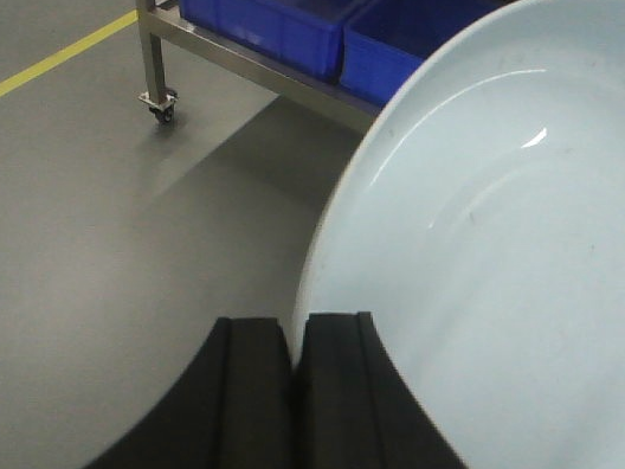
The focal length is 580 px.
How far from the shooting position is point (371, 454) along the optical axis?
7.9cm

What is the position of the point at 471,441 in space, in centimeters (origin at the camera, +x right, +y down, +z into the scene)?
(4.2, 5.5, 16.1)

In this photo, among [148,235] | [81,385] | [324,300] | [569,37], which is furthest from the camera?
[148,235]

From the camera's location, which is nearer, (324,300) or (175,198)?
(324,300)

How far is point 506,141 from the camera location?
167 millimetres

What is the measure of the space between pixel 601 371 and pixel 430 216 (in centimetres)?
7.3

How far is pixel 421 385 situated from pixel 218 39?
4.429ft

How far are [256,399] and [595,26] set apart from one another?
14.1 cm

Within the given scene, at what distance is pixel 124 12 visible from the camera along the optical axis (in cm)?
214.6

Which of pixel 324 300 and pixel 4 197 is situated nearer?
pixel 324 300

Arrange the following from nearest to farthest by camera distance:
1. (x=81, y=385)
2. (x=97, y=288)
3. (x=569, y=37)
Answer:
1. (x=569, y=37)
2. (x=81, y=385)
3. (x=97, y=288)

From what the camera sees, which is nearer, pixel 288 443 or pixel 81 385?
pixel 288 443

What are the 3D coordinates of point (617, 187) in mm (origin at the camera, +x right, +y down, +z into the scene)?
(93, -14, 182)

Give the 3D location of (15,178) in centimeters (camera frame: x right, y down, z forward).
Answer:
(-78.9, -15.0, 153.1)

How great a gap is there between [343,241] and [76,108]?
1798mm

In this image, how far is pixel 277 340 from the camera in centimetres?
10.6

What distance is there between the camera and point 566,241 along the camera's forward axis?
0.175 m

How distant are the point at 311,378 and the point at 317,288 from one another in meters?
0.044

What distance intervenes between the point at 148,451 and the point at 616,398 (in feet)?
0.510

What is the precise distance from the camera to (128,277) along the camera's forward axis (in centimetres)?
136.5

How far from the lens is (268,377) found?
0.316 ft

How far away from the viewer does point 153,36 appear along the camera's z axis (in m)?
1.478

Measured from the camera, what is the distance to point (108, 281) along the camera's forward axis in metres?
1.353
